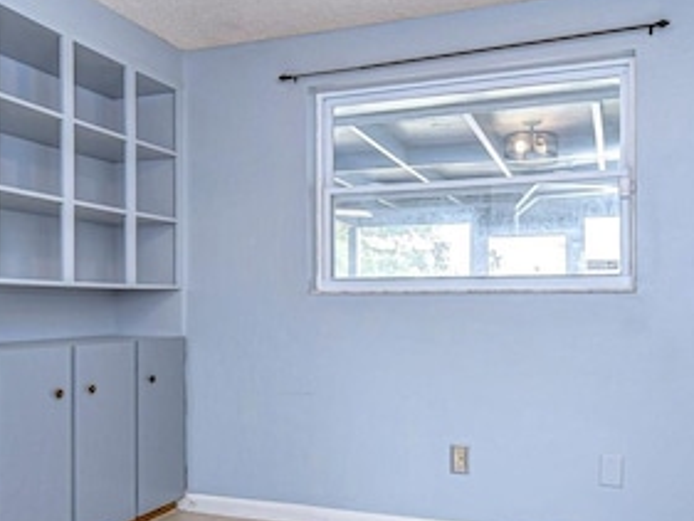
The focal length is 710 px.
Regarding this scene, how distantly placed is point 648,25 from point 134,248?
7.82 feet

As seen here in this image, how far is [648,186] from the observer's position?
2908mm

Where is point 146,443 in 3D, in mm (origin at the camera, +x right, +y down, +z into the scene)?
(-926, 842, 3196)

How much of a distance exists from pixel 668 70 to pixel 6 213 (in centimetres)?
278

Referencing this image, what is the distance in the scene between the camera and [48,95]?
3081 mm

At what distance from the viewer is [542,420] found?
117 inches

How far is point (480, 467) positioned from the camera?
120 inches

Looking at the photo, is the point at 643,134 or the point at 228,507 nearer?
the point at 643,134

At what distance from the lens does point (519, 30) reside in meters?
3.08

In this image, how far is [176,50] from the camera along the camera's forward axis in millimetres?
3587

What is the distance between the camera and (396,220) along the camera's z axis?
335 centimetres

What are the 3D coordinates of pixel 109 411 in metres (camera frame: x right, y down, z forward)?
(-1.02, 0.64, 2.96)

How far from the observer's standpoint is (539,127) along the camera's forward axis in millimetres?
3141

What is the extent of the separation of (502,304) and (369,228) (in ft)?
2.42

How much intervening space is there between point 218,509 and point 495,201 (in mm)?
1995

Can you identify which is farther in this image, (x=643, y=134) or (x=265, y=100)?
(x=265, y=100)

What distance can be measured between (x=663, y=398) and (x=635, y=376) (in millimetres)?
128

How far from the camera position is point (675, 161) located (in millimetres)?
2873

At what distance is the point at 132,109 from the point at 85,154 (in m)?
0.35

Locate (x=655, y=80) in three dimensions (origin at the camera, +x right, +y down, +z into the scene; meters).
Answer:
(1.23, -0.72, 2.91)
